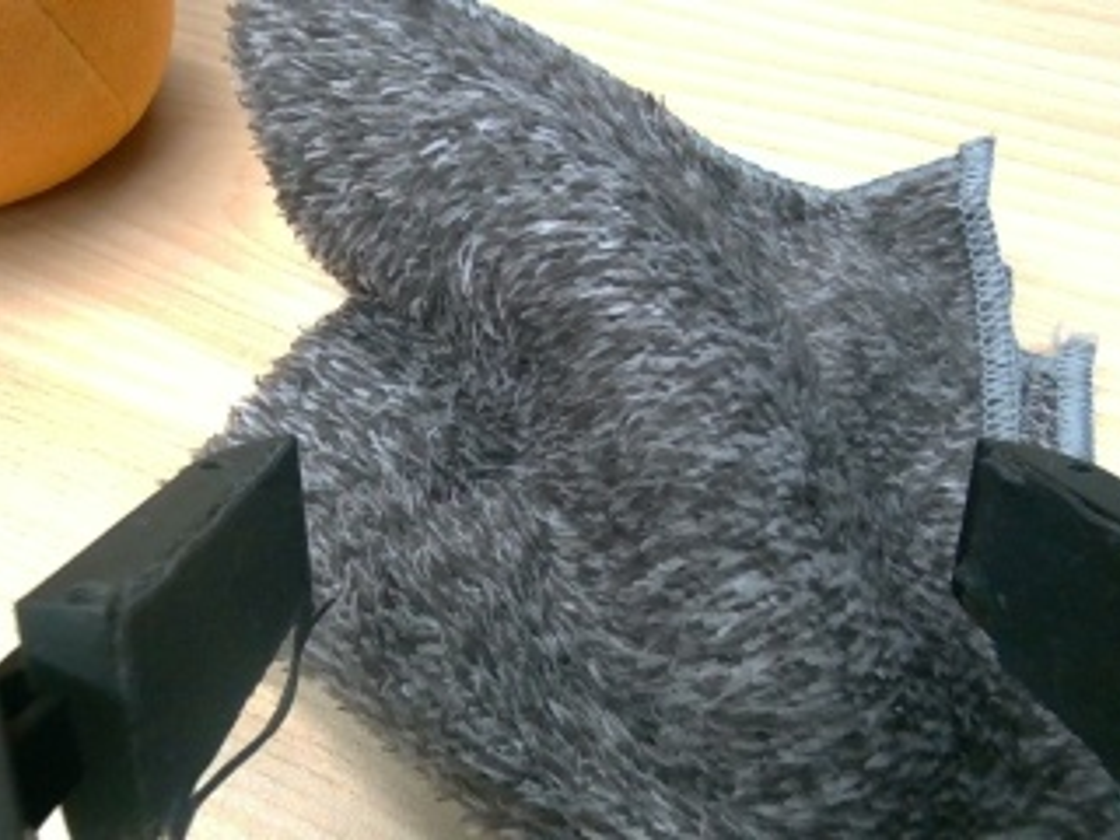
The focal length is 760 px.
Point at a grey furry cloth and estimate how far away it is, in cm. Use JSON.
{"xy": [663, 369], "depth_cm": 10.8}
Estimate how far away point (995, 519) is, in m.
0.083
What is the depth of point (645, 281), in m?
0.111
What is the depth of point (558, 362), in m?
0.103
